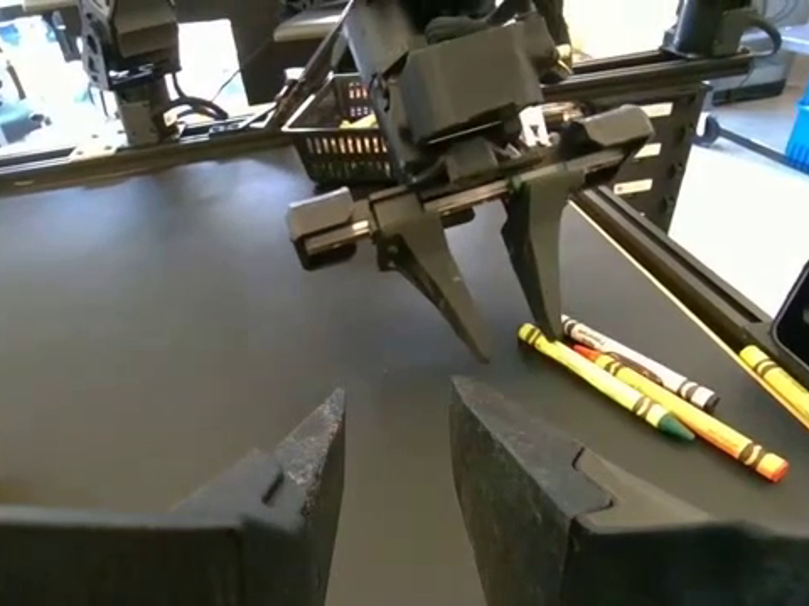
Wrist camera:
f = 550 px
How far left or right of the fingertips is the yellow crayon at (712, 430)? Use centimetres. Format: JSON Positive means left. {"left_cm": -13.8}
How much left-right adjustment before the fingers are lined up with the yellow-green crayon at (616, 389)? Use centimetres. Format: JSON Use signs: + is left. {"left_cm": -11.2}
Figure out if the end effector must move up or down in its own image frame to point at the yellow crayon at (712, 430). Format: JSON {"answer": "down"}
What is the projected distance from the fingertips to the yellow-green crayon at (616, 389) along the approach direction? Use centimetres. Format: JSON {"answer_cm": 11.4}
